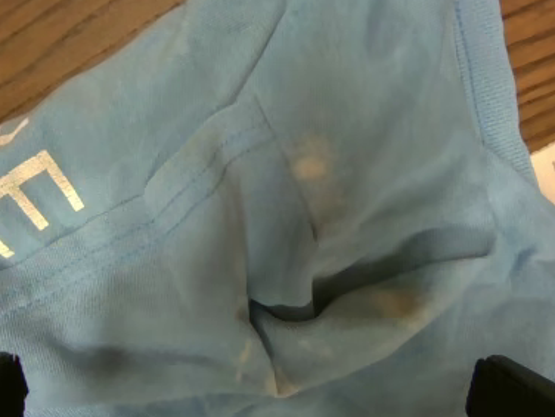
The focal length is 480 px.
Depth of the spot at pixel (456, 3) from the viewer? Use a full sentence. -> The spot at pixel (456, 3) is at a depth of 16.5 cm.
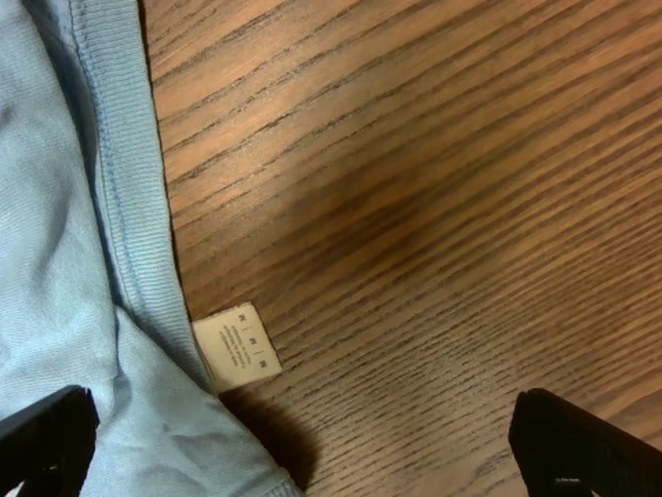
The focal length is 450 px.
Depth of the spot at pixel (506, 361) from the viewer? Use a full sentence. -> The spot at pixel (506, 361) is at a depth of 15.0 cm.
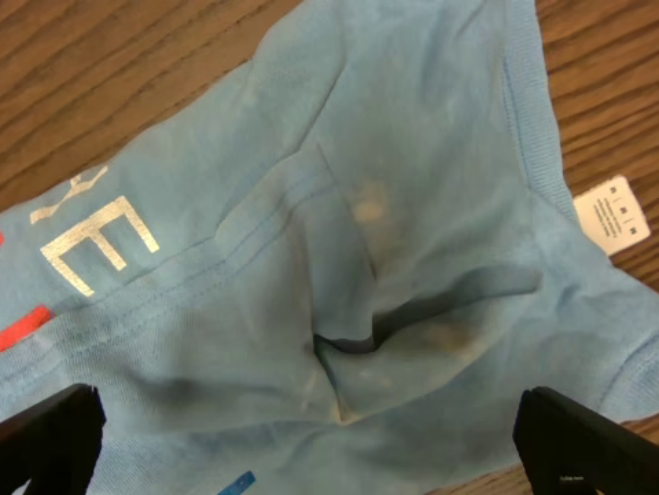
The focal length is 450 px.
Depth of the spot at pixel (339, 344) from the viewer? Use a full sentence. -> The spot at pixel (339, 344) is at a depth of 16.2 cm.
